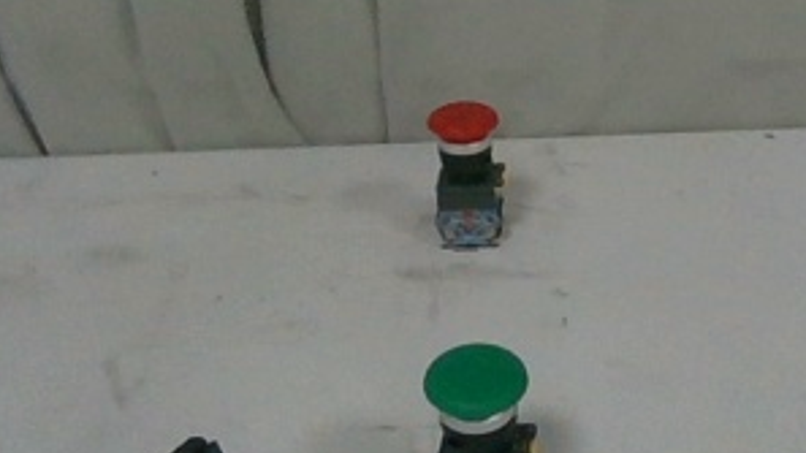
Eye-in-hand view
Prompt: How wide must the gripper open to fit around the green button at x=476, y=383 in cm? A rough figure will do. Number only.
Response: 4

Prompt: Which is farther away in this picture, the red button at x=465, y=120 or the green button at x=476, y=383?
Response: red button

